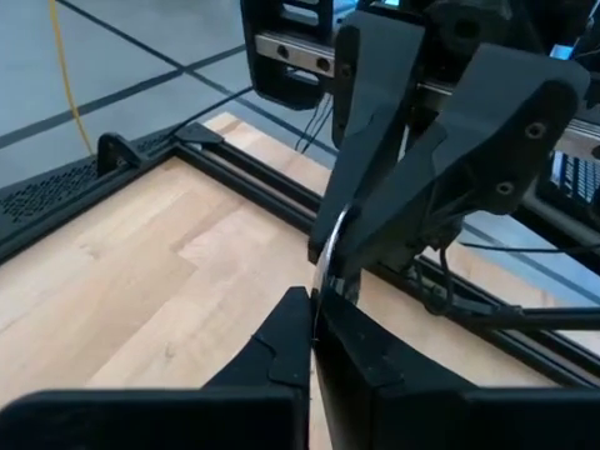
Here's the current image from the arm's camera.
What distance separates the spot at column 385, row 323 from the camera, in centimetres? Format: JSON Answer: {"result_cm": 53}
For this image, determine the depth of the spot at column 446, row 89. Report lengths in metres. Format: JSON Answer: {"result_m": 0.15}
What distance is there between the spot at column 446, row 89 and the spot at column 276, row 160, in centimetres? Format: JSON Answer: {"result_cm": 56}
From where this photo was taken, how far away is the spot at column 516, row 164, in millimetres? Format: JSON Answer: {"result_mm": 132}
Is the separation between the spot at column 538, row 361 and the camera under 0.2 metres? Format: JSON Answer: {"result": false}
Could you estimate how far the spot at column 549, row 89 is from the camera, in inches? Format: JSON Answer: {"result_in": 4}
